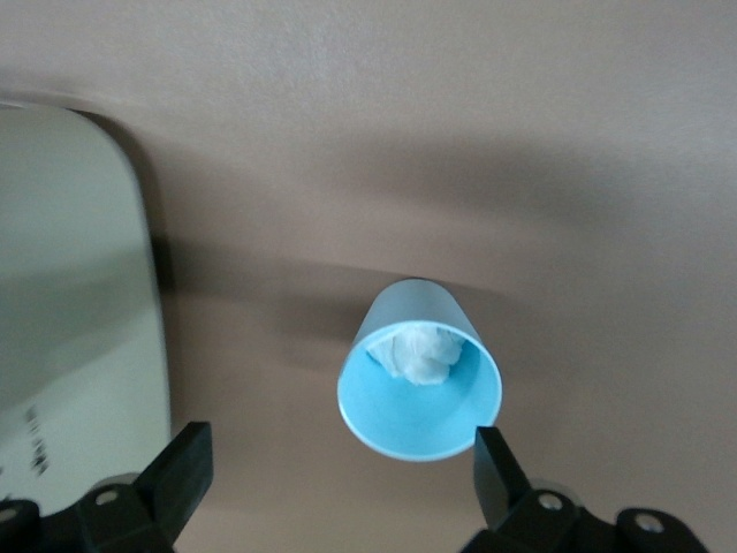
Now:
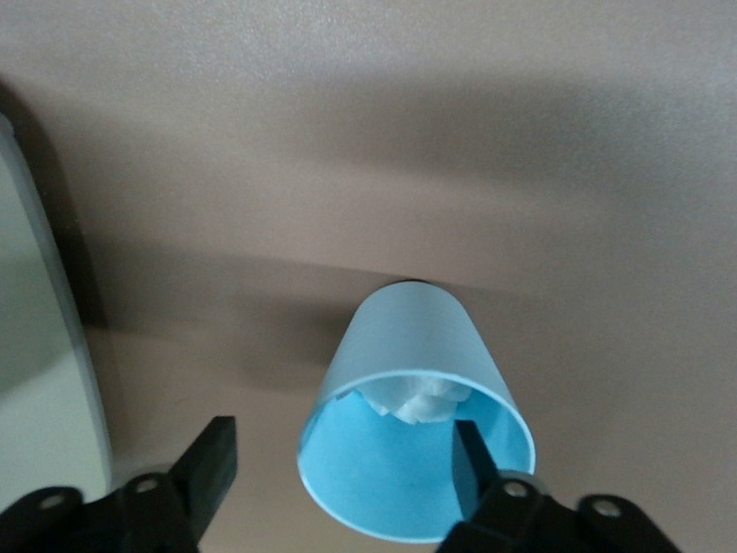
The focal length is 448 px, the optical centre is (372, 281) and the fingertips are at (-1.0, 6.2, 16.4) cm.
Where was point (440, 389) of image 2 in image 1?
[437, 352]
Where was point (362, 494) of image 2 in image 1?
[381, 429]
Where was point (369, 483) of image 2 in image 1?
[385, 422]
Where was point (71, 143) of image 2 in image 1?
[170, 173]
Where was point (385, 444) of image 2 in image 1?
[396, 398]
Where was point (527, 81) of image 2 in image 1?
[498, 137]
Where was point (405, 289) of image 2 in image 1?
[412, 284]
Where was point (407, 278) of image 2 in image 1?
[412, 276]
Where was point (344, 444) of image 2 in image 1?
[366, 398]
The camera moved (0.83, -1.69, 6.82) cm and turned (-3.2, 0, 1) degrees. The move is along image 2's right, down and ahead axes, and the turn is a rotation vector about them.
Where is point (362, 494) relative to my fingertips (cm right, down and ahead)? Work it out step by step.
Match in image 1: (381, 429)
Lens distortion: small
Corrected for the turn = (381, 429) rotated by (3.2, 0, -1) degrees = (383, 402)
Disparity in y = 402 - 494 = -92 px
Pixels from centre = 402 - 281 = 121 px
Depth = (focal length × move down - pixels from centre × move ahead) / disparity = (448 × (-1.69) - 121 × 6.82) / (-92) = (-757.12 - 825.22) / (-92) = -1582.34 / (-92) = 17.2 cm
Right of the camera = (x - centre x) × depth / focal length = (362 - 372) × 17.2 / 448 = -0.4 cm
Down from the camera = (y - centre y) × depth / focal length = (494 - 281) × 17.2 / 448 = 8.2 cm
Offset = (right, down, depth) - fingertips = (-0.4, 8.2, 17.2) - (-1.0, 6.2, 16.4) = (0.6, 2.0, 0.8) cm
Is that point where the fingertips would close? no
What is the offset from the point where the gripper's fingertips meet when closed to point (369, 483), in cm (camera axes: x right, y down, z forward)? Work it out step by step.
Match in image 1: (385, 422)
Lens distortion: small
Corrected for the turn = (385, 422) rotated by (3.2, 0, -1) degrees = (387, 395)
Disparity in y = 395 - 483 = -88 px
Pixels from centre = 395 - 281 = 114 px
Depth = (focal length × move down - pixels from centre × move ahead) / disparity = (448 × (-1.69) - 114 × 6.82) / (-88) = (-757.12 - 777.48) / (-88) = -1534.6 / (-88) = 17.4 cm
Right of the camera = (x - centre x) × depth / focal length = (369 - 372) × 17.4 / 448 = -0.1 cm
Down from the camera = (y - centre y) × depth / focal length = (483 - 281) × 17.4 / 448 = 7.8 cm
Offset = (right, down, depth) - fingertips = (-0.1, 7.8, 17.4) - (-1.0, 6.2, 16.4) = (0.9, 1.6, 1.0) cm
Is that point where the fingertips would close? maybe
